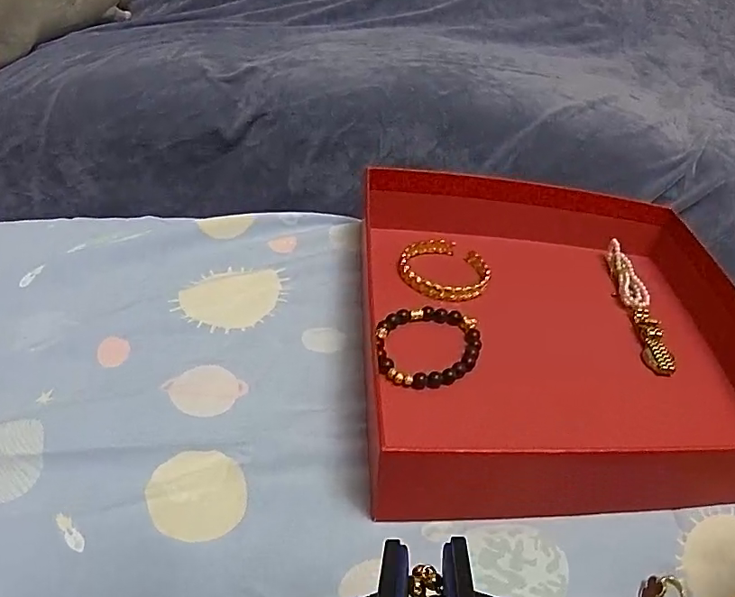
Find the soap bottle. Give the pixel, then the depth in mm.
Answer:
This photo doesn't show any soap bottle.
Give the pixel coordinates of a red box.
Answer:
(596, 482)
